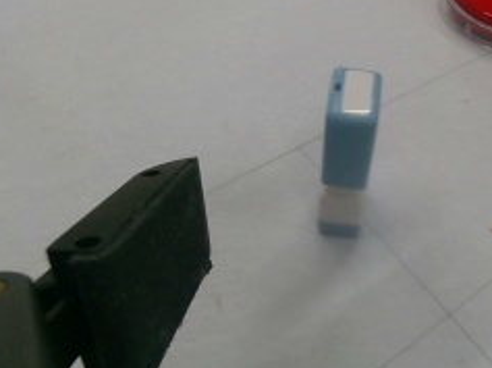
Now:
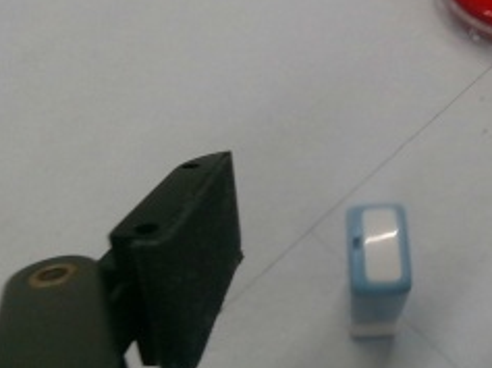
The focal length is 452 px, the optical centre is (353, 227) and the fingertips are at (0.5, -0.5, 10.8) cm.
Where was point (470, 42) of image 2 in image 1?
[464, 37]
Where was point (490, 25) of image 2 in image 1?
[485, 24]
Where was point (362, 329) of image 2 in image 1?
[329, 219]
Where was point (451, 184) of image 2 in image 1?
[429, 133]
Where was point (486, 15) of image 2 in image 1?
[484, 15]
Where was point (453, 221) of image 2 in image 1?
[426, 160]
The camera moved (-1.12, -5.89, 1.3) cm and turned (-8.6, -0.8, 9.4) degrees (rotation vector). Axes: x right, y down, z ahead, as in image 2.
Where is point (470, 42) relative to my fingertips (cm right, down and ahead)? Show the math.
Match in image 1: (464, 37)
Lens distortion: small
With the camera's turn undone = (464, 37) rotated by (8.6, 0.8, -9.4) degrees = (439, -68)
Parallax in y = -68 - 42 = -110 px
Pixels from centre = -68 - 227 = -295 px
Depth = (focal length * move down - pixels from centre * move ahead) / parallax = (452 * (-5.89) - (-295) * 1.3) / (-110) = (-2662.28 - (-383.5)) / (-110) = -2278.78 / (-110) = 20.7 cm
Right of the camera = (x - centre x) * depth / focal length = (470 - 353) * 20.7 / 452 = 5.4 cm
Down from the camera = (y - centre y) * depth / focal length = (42 - 227) * 20.7 / 452 = -8.5 cm
Offset = (right, down, depth) - fingertips = (5.4, -8.5, 20.7) - (0.5, -0.5, 10.8) = (4.9, -8.0, 9.9) cm
Between the fingers? no
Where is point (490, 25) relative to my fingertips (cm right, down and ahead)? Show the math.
Match in image 1: (485, 24)
Lens distortion: small
With the camera's turn undone = (485, 24) rotated by (8.6, 0.8, -9.4) degrees = (460, -87)
Parallax in y = -87 - 25 = -112 px
Pixels from centre = -87 - 227 = -314 px
Depth = (focal length * move down - pixels from centre * move ahead) / parallax = (452 * (-5.89) - (-314) * 1.3) / (-112) = (-2662.28 - (-408.2)) / (-112) = -2254.08 / (-112) = 20.1 cm
Right of the camera = (x - centre x) * depth / focal length = (490 - 353) * 20.1 / 452 = 6.1 cm
Down from the camera = (y - centre y) * depth / focal length = (25 - 227) * 20.1 / 452 = -9.0 cm
Offset = (right, down, depth) - fingertips = (6.1, -9.0, 20.1) - (0.5, -0.5, 10.8) = (5.6, -8.5, 9.3) cm
Between the fingers? no
